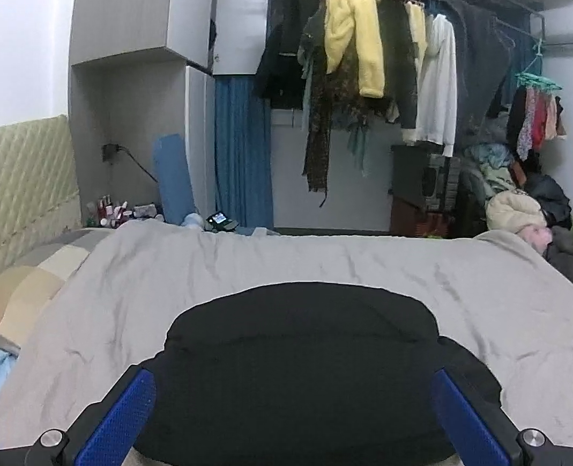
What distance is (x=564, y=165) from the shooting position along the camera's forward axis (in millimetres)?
1728

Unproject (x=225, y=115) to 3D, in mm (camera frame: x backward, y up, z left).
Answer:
(-2322, 873, 449)

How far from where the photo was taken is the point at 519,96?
1.653 metres

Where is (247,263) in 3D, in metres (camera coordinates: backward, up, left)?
(-0.980, -0.091, 0.115)

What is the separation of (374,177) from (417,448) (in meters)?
2.506

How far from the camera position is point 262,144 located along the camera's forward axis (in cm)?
243.8

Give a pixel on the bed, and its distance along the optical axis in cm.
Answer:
(542, 308), 74.0 cm

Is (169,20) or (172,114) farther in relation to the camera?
(172,114)

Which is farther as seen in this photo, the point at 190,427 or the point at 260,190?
the point at 260,190

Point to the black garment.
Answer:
(322,394)

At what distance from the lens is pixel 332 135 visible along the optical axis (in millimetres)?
2503

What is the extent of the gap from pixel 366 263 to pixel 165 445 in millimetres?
803

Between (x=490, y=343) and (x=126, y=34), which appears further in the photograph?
(x=126, y=34)

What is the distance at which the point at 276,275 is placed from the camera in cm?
92.2

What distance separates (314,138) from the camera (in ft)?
5.622

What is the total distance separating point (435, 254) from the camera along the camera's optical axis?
107.5 cm

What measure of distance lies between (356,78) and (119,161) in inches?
51.33

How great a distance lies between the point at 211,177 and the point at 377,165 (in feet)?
4.349

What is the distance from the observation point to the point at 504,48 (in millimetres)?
1383
